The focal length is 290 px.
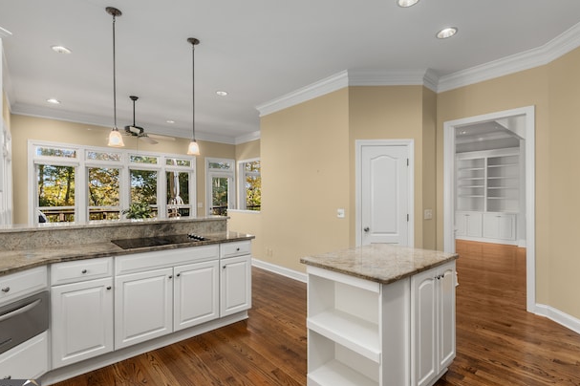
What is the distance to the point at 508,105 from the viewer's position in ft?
11.7

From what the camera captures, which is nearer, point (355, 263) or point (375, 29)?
point (355, 263)

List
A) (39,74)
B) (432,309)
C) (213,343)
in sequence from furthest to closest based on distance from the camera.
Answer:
(39,74)
(213,343)
(432,309)

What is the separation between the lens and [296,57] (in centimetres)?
353

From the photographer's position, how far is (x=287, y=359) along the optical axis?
95.8 inches

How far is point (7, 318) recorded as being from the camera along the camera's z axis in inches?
68.5

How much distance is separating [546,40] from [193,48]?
148 inches

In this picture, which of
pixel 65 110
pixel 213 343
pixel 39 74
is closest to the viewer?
pixel 213 343

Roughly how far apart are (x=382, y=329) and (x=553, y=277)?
9.16 feet

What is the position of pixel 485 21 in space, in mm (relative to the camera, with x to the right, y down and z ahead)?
(1841, -1612, 2806)

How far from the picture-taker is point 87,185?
19.6 feet

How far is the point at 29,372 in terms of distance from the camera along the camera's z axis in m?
1.89

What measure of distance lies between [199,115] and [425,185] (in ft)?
14.6

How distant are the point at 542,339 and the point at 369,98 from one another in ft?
10.3

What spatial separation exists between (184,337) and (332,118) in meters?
3.21

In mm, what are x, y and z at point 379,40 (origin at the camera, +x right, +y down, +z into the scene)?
(949, -1613, 3143)

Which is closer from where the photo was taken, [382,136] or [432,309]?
[432,309]

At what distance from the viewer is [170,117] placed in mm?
6217

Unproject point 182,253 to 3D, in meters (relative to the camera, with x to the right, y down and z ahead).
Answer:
(-0.99, 0.56, 2.69)

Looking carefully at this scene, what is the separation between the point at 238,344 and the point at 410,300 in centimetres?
168

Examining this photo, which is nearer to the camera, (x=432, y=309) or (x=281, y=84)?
(x=432, y=309)

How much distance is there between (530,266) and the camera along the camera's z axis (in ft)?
11.1

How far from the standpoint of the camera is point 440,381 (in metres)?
2.13
